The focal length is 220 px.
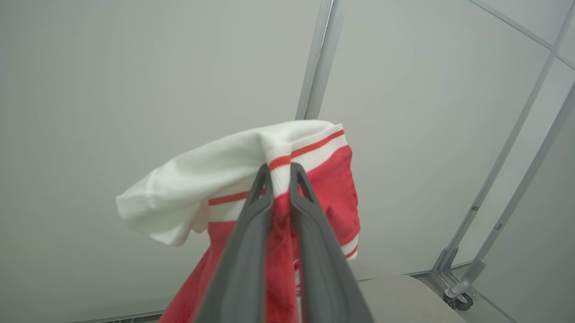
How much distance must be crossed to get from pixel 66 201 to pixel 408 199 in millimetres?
1138

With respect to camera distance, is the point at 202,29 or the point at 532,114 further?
the point at 532,114

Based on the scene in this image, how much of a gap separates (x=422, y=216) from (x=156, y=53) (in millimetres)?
1187

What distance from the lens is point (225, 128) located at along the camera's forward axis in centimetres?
58.1

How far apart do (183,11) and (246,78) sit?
189 millimetres

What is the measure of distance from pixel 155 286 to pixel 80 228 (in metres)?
0.294

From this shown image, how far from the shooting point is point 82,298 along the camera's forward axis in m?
0.631

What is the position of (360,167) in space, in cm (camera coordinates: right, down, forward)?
(26.4, 4.2, 78.4)

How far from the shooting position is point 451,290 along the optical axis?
1.082 metres

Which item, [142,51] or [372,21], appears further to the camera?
[372,21]

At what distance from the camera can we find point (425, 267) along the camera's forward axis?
121.5 centimetres

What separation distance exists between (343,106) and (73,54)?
65.4 centimetres

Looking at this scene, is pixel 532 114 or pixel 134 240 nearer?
pixel 134 240

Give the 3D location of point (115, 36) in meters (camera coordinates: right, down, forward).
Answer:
(-0.351, -0.247, 0.438)

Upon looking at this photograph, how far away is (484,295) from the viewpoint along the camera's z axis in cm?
105.4

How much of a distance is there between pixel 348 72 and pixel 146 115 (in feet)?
1.768

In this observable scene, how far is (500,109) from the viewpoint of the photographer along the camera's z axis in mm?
918

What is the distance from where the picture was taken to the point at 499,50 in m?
0.787

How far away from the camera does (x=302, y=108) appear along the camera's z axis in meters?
0.631

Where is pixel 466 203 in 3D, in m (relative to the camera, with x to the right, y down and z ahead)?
(0.924, 0.245, 1.108)

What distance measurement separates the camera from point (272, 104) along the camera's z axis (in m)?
0.599

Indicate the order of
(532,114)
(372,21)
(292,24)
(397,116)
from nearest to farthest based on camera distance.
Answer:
(292,24), (372,21), (397,116), (532,114)

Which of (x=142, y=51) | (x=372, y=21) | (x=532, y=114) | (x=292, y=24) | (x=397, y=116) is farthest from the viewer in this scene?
(x=532, y=114)
